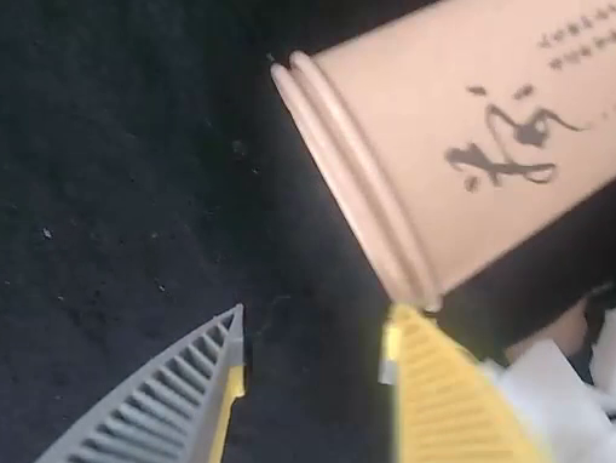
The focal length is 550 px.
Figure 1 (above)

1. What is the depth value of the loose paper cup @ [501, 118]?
approx. 0.133 metres
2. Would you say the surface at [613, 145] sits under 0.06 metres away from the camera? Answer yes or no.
no
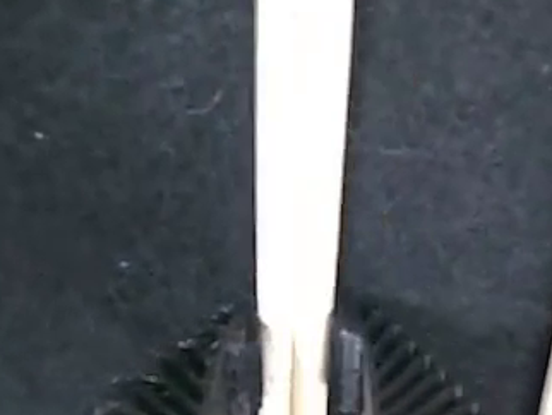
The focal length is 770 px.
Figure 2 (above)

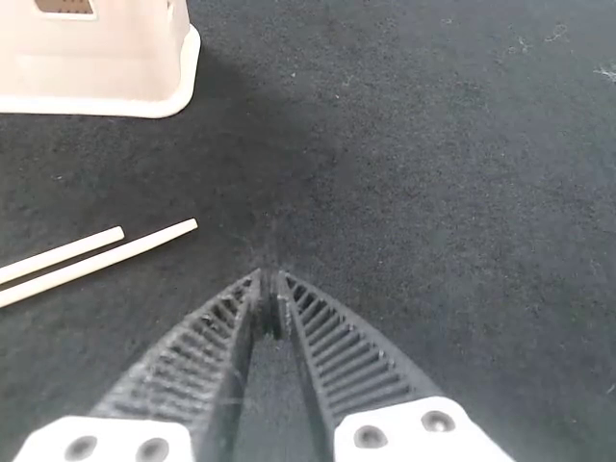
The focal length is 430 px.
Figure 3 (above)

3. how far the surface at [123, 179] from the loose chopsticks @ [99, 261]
approx. 0.042 metres
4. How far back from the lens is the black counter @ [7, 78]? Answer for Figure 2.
approx. 0.115 metres
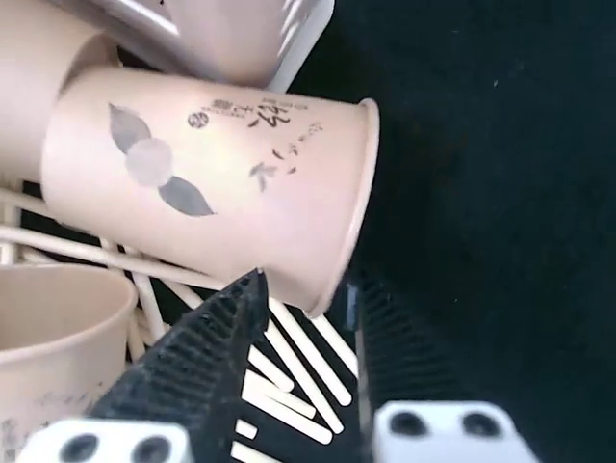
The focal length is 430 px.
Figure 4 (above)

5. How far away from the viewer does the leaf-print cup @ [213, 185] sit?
approx. 0.130 metres
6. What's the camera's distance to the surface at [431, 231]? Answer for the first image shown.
approx. 0.132 metres
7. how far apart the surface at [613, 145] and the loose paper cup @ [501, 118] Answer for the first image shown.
approx. 0.034 metres
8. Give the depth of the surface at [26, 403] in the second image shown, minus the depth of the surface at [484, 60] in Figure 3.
-0.108 metres
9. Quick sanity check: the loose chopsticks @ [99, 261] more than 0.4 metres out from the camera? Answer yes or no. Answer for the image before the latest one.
no
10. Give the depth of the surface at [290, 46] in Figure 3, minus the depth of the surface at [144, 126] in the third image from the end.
0.134 metres
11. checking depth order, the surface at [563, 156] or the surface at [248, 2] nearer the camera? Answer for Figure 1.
the surface at [563, 156]
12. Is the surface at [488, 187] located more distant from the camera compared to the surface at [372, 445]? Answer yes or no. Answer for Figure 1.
no
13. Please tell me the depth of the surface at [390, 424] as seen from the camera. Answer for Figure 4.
approx. 0.077 metres
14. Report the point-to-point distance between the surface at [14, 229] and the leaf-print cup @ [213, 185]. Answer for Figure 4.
approx. 0.086 metres
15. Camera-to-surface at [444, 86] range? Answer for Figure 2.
approx. 0.105 metres
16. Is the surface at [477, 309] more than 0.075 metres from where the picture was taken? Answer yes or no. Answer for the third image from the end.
yes
